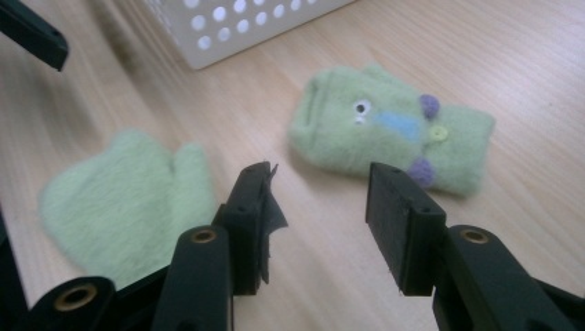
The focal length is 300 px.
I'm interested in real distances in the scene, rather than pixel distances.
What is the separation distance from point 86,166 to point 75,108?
7.8 centimetres

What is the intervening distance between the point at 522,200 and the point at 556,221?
0.062 ft

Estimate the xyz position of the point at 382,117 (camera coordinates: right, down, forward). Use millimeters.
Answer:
(51, -26, 167)

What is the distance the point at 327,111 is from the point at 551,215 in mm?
137

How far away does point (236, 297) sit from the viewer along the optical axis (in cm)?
14.6

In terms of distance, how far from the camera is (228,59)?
225 millimetres

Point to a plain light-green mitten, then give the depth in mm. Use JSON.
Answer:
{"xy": [130, 200], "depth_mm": 141}

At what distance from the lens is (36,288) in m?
0.149

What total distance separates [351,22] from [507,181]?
0.540 feet

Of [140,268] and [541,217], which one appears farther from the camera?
[541,217]

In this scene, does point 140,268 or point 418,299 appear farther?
point 418,299

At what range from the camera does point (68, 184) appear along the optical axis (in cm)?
14.7

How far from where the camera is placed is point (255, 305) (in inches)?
5.68

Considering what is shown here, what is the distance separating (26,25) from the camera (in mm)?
163

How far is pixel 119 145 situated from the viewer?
6.24 inches

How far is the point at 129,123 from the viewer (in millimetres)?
198

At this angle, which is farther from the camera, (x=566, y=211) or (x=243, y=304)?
(x=566, y=211)

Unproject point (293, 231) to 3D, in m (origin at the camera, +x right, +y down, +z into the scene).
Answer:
(0.001, 0.035, 0.162)

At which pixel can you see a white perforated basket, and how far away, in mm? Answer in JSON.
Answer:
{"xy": [242, 24], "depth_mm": 207}
